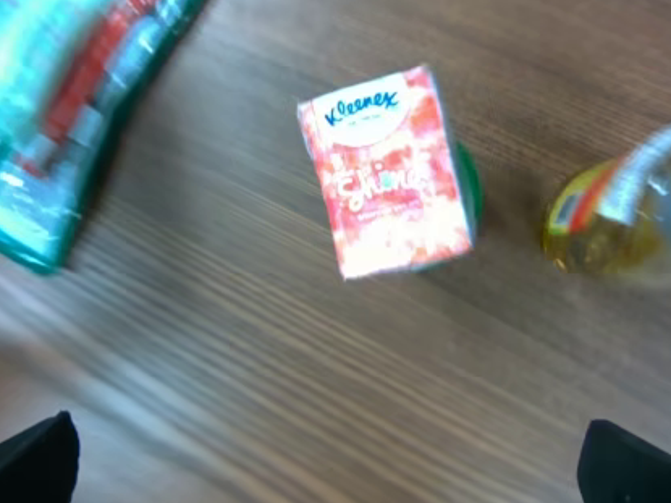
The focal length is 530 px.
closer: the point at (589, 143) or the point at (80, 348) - The point at (589, 143)
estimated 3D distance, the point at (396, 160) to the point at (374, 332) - 14 cm
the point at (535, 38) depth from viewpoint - 29 cm
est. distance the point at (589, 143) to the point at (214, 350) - 26 cm
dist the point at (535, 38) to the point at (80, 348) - 35 cm
